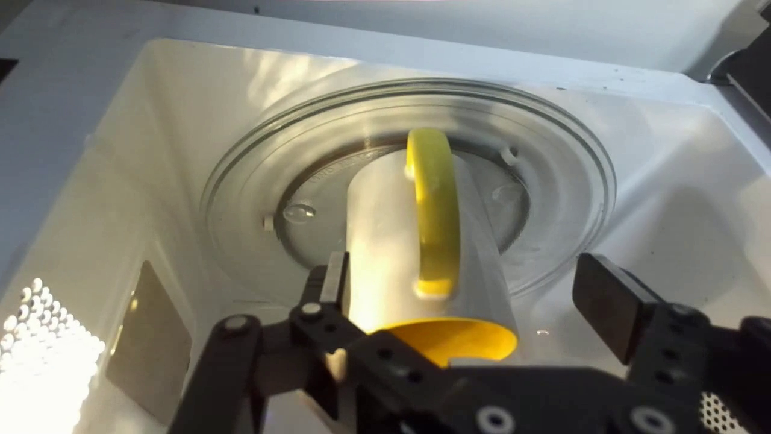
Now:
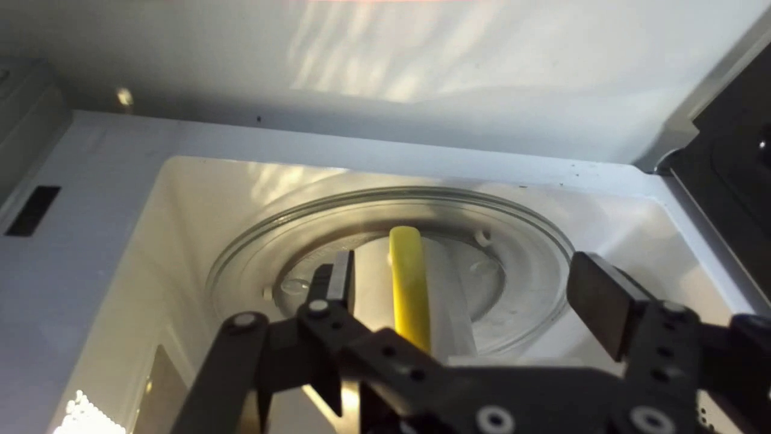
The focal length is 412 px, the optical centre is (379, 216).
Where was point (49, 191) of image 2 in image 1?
[4, 64]
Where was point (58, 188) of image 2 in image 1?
[14, 62]
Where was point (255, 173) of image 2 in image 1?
[253, 64]
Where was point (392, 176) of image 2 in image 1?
[412, 70]
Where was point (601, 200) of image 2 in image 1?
[648, 108]
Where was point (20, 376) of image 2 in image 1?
out of view
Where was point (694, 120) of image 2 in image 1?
[761, 13]
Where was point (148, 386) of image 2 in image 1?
[133, 303]
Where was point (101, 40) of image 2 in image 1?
out of view
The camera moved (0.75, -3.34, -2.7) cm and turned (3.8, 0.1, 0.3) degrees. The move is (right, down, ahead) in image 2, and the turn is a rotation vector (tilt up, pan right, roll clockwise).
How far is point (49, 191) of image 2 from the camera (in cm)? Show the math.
In image 1: (4, 64)
Lens distortion: small
With the camera's turn undone = (4, 64) rotated by (-3.8, -0.1, -0.3) degrees = (10, 96)
Disparity in y = 96 - 191 = -95 px
Pixels from centre = 96 - 216 = -120 px
Depth = (focal length * move down - pixels from centre * move ahead) / disparity = (412 * (-3.34) - (-120) * (-2.7)) / (-95) = (-1376.08 - 324) / (-95) = -1700.08 / (-95) = 17.9 cm
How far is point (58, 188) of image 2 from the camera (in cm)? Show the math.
In image 1: (14, 62)
Lens distortion: small
With the camera's turn undone = (14, 62) rotated by (-3.8, -0.1, -0.3) degrees = (20, 94)
Disparity in y = 94 - 188 = -94 px
Pixels from centre = 94 - 216 = -122 px
Depth = (focal length * move down - pixels from centre * move ahead) / disparity = (412 * (-3.34) - (-122) * (-2.7)) / (-94) = (-1376.08 - 329.4) / (-94) = -1705.48 / (-94) = 18.1 cm
